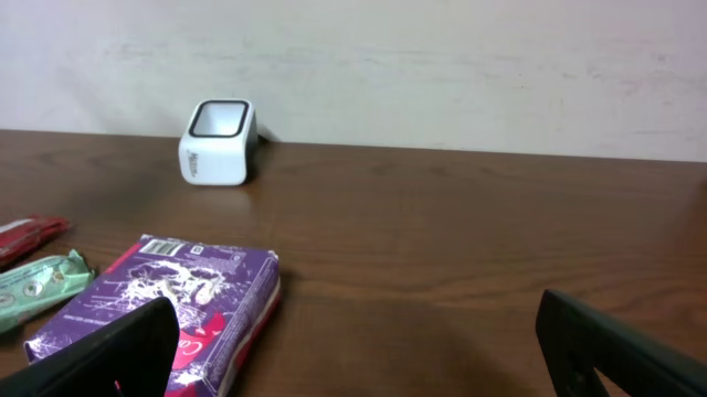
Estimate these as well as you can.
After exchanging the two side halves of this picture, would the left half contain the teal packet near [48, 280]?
no
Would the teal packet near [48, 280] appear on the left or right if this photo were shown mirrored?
right
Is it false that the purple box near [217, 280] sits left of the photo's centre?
no
